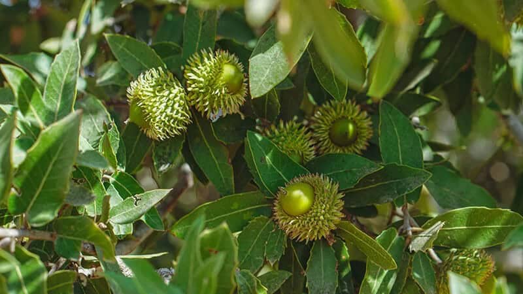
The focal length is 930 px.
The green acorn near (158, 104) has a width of 1 inch.
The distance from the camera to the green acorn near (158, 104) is 15 inches.
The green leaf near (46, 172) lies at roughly 13 inches from the camera.
